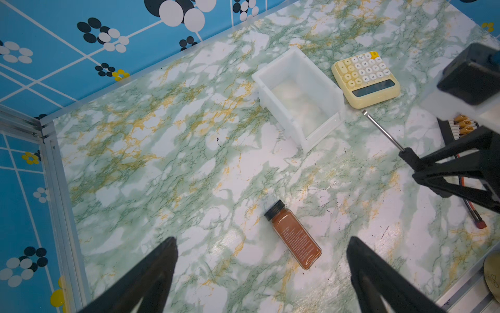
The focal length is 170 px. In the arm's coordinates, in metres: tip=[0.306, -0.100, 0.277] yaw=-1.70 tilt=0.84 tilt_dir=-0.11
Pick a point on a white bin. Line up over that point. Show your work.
White bin: pixel (299, 95)
Spot straight below the gripper: (261, 226)
Gap right in the image ≈ 0.096 m
Gap up in the image ≈ 0.277 m
Image right, in the arm's axes = (cos(yaw), sin(yaw)) = (cos(-1.70), sin(-1.70)) = (-0.129, -0.992)
Image up, in the arm's axes = (-sin(yaw), cos(yaw)) = (0.992, -0.129)
Move = gap right × image right + gap up × image up = 0.096 × (-0.129, -0.992) + 0.277 × (0.992, -0.129) = (0.262, -0.131) m
New position = tip + move = (0.306, -0.100) + (0.262, -0.131) = (0.568, -0.231) m
Distance to move = √(0.262² + (-0.131)²) = 0.293 m
Lined up to begin with (within 0.02 m)? 0.293 ≥ 0.02, so no
